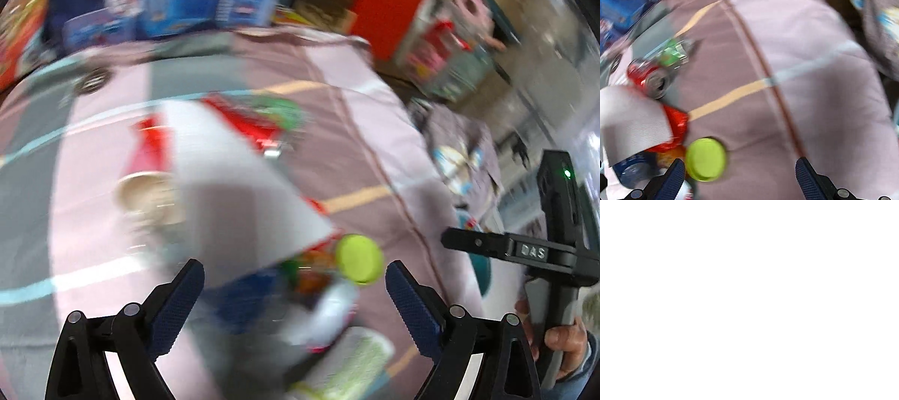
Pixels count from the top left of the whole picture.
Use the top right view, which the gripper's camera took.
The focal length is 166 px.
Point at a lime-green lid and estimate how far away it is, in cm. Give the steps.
Pixel: (705, 162)
Opposite edges: (705, 137), (705, 181)
Span in the image = 181 − 137 = 44 px
Physical span ≈ 5.8 cm
Distance = focal length × physical span ÷ span in the image = 166 × 5.8 ÷ 44 = 21.9 cm
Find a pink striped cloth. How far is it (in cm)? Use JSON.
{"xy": [769, 37], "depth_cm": 22.5}
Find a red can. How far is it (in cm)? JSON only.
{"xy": [648, 75], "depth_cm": 23.2}
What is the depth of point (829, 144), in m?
0.16
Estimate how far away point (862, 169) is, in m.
0.14
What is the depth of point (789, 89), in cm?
19.6
